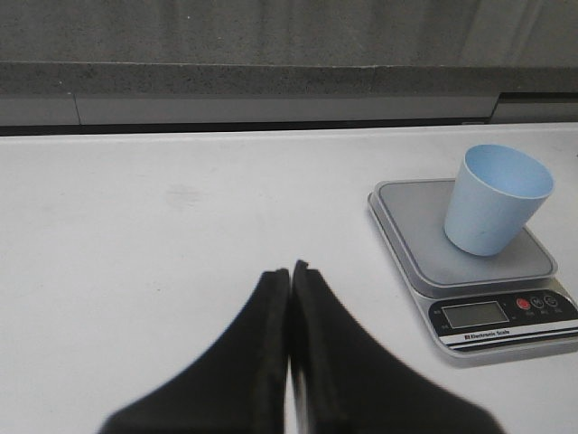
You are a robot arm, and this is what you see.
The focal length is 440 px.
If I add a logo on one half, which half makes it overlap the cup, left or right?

right

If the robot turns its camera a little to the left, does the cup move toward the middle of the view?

no

